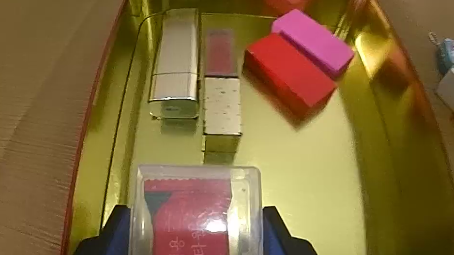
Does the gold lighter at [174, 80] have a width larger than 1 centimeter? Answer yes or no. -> Yes.
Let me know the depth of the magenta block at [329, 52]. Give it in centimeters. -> Roughly 19.6 centimeters.
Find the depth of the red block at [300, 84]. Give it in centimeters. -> Roughly 18.1 centimeters.
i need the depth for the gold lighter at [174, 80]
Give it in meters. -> Roughly 0.177 meters.
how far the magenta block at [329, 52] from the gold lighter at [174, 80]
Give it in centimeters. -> Roughly 11.4 centimeters.
